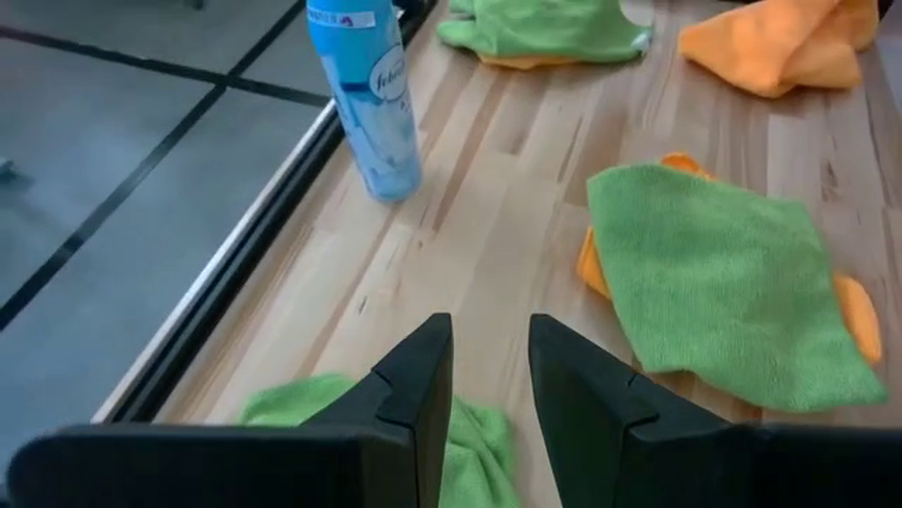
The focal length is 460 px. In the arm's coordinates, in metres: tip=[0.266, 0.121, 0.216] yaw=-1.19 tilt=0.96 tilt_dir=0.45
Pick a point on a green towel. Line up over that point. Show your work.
Green towel: at (712, 254)
Where the gripper would land: (508, 481)
Error right in the image: about 0.153 m
Error up in the image: about 0.136 m
Image right, in the arm's axes = (cos(yaw), sin(yaw)) = (cos(-1.19), sin(-1.19)) = (0.372, -0.928)
Image up, in the arm's axes = (-sin(yaw), cos(yaw)) = (0.928, 0.372)
Move = error right * image right + error up * image up = 0.153 * (0.372, -0.928) + 0.136 * (0.928, 0.372) = (0.183, -0.091) m
New position = tip + move = (0.266, 0.121) + (0.183, -0.091) = (0.449, 0.030) m
Distance to move = sqrt(0.183^2 + (-0.091)^2) = 0.204 m
Lined up already (within 0.02 m)? 0.204 >= 0.02, so no
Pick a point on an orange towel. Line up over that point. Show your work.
Orange towel: at (860, 315)
Where the gripper would land: (508, 481)
Error right in the image: about 0.260 m
Error up in the image: about 0.103 m
Image right, in the arm's axes = (cos(yaw), sin(yaw)) = (cos(-1.19), sin(-1.19)) = (0.372, -0.928)
Image up, in the arm's axes = (-sin(yaw), cos(yaw)) = (0.928, 0.372)
Move = error right * image right + error up * image up = 0.260 * (0.372, -0.928) + 0.103 * (0.928, 0.372) = (0.192, -0.203) m
New position = tip + move = (0.266, 0.121) + (0.192, -0.203) = (0.458, -0.082) m
Distance to move = sqrt(0.192^2 + (-0.203)^2) = 0.279 m
Lined up already (within 0.02 m)? 0.279 >= 0.02, so no
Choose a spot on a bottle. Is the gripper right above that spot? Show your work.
Bottle: at (355, 33)
Where the gripper would land: (508, 481)
Error right in the image: about -0.078 m
Error up in the image: about 0.238 m
Image right, in the arm's axes = (cos(yaw), sin(yaw)) = (cos(-1.19), sin(-1.19)) = (0.372, -0.928)
Image up, in the arm's axes = (-sin(yaw), cos(yaw)) = (0.928, 0.372)
Move = error right * image right + error up * image up = -0.078 * (0.372, -0.928) + 0.238 * (0.928, 0.372) = (0.192, 0.161) m
New position = tip + move = (0.266, 0.121) + (0.192, 0.161) = (0.458, 0.282) m
Distance to move = sqrt(0.192^2 + 0.161^2) = 0.251 m
Lined up (within 0.02 m)? 0.251 >= 0.02, so no
